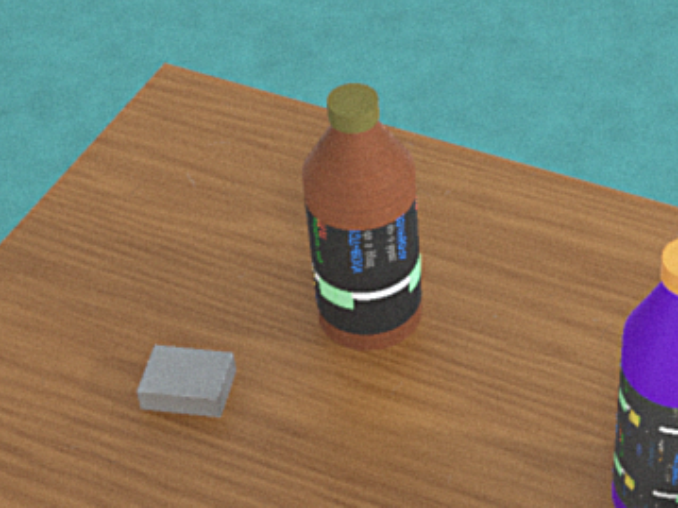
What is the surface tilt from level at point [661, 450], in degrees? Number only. 90
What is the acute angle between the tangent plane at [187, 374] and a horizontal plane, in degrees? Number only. 0
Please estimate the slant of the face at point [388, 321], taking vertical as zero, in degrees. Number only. 0
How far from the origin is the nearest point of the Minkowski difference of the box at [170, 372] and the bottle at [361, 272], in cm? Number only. 6
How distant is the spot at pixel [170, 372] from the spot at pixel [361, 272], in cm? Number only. 13
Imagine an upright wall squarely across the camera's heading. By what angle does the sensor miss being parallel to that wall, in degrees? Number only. 45
